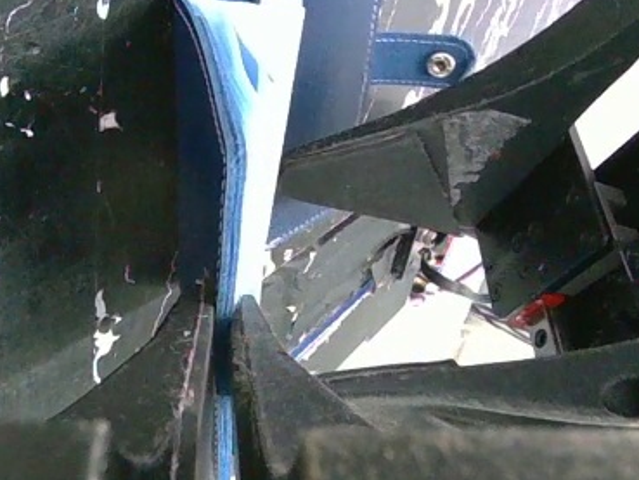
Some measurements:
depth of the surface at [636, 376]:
5.8 in.
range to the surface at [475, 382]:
6.3 in.
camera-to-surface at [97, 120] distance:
6.3 in.
